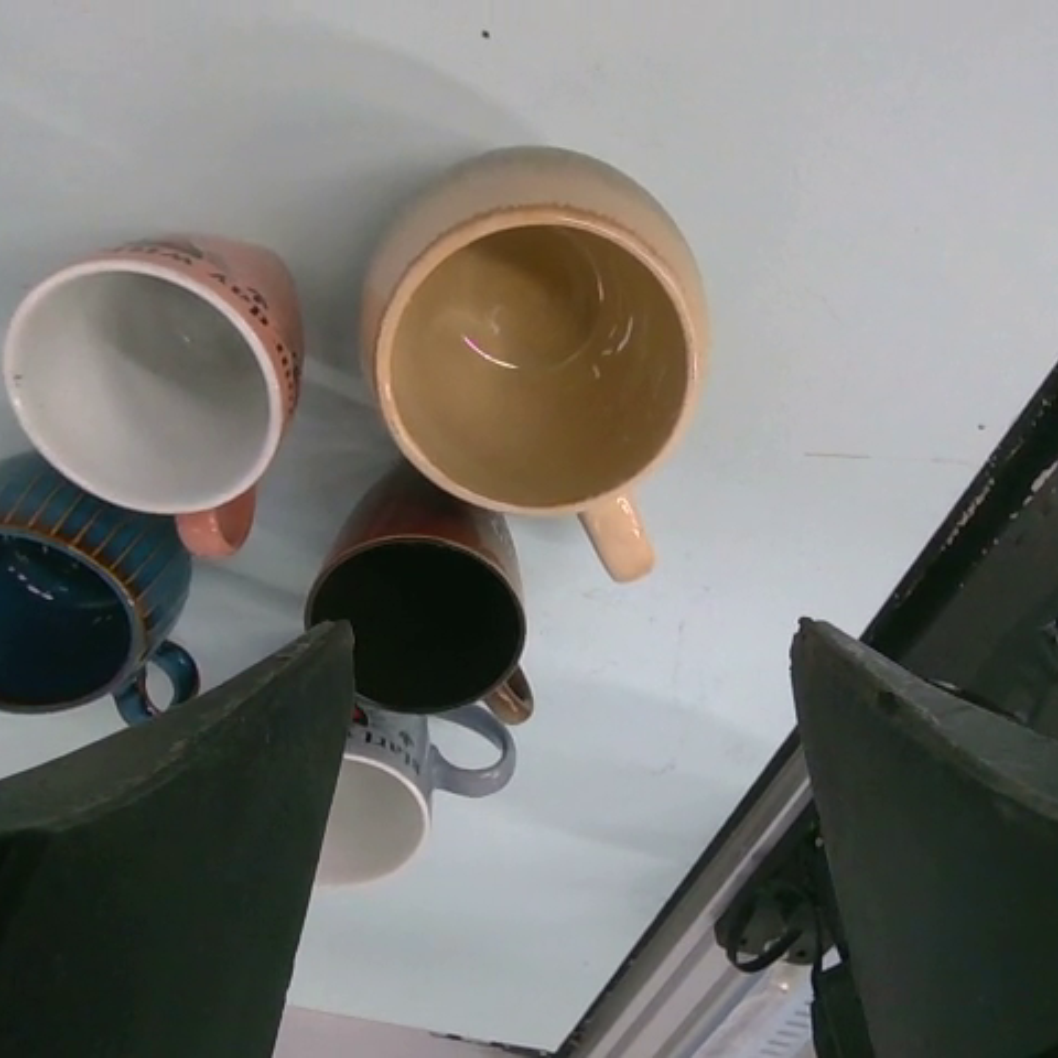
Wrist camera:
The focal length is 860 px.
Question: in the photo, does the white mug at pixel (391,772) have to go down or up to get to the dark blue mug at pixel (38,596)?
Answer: Up

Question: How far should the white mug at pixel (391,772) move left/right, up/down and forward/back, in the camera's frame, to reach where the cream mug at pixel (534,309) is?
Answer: 0.048 m to the right, 0.158 m up, 0.010 m forward

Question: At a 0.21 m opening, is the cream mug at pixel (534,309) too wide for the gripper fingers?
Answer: No

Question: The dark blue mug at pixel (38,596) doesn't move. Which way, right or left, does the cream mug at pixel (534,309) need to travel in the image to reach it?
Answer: Left

